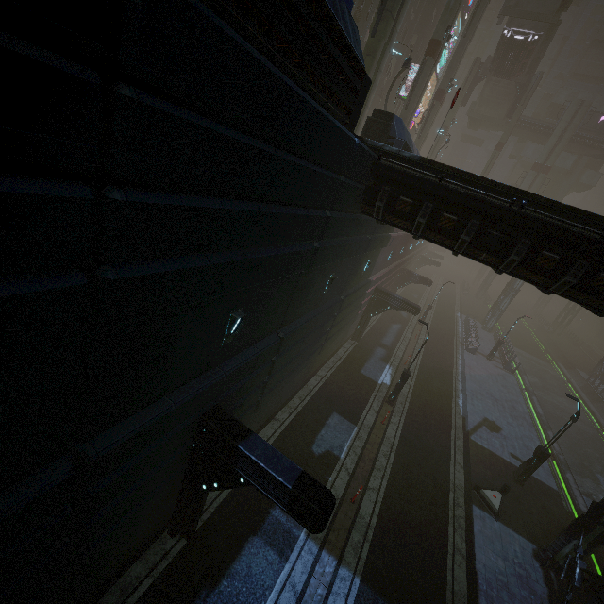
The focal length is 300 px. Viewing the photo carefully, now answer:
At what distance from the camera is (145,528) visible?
8.23 meters

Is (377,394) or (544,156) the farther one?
(544,156)

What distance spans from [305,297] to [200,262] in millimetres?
6026

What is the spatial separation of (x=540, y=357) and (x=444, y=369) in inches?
1077

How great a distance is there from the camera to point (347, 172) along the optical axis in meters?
7.93

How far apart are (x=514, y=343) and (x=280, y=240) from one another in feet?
164

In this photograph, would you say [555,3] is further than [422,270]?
No

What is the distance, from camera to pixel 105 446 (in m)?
4.89

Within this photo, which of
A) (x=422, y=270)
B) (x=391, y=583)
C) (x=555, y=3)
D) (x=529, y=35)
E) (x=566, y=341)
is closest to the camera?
(x=391, y=583)

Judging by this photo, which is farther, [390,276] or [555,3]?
[555,3]

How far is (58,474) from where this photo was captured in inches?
170

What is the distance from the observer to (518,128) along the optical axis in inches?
1751

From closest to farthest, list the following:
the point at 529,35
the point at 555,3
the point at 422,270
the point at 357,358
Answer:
the point at 357,358 < the point at 555,3 < the point at 529,35 < the point at 422,270

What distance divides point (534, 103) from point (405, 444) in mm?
64518

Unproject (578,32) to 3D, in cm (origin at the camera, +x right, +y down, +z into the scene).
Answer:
(4365, -4246, 4759)

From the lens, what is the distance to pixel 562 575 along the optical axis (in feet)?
36.4

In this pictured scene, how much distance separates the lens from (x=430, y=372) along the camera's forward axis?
24.5 metres

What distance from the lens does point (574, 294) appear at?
26.5 ft

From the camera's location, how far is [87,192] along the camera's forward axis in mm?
2859

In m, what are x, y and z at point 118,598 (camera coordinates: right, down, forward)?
(-4.61, 7.46, 7.59)

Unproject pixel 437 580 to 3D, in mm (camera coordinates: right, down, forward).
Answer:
(4737, 9754, 10562)

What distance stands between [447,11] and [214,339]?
29.1m

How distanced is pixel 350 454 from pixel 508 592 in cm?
704
